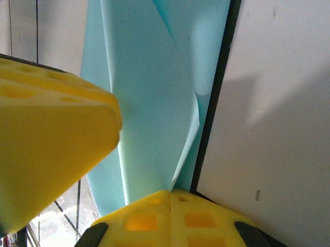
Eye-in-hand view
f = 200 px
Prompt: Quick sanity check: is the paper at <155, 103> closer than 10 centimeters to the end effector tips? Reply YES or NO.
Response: YES

